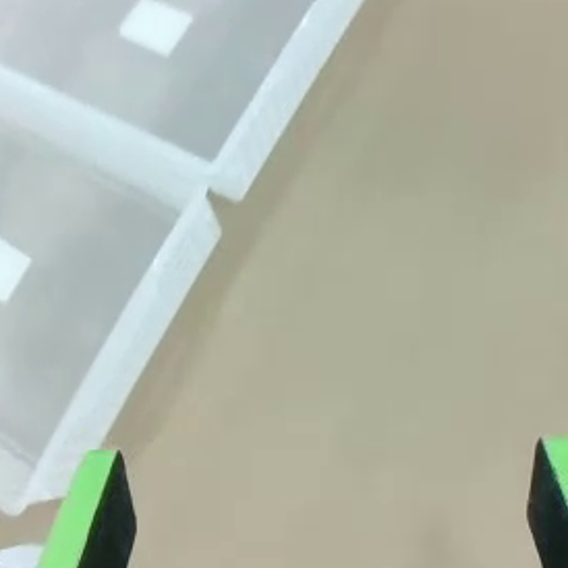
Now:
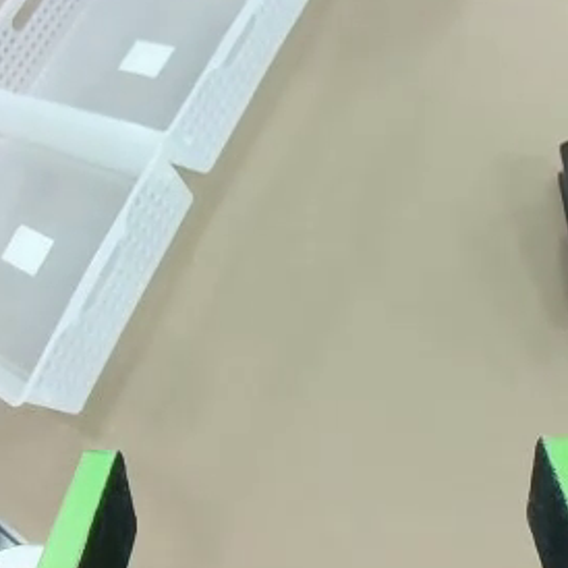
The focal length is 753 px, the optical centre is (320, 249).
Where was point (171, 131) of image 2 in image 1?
[217, 165]
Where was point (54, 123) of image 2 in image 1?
[41, 110]
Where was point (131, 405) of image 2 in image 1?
[143, 492]
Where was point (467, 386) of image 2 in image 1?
hidden
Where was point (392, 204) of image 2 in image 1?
[480, 281]
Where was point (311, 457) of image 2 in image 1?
out of view
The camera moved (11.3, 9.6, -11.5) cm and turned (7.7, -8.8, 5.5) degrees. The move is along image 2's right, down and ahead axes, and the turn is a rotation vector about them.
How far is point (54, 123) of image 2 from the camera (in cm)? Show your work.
Match in image 1: (41, 110)
Lens distortion: too large to triangulate
Depth ~ 61.2 cm
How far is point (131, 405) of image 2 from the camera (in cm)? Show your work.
Match in image 1: (143, 492)
Lens distortion: too large to triangulate
Depth ~ 52.9 cm
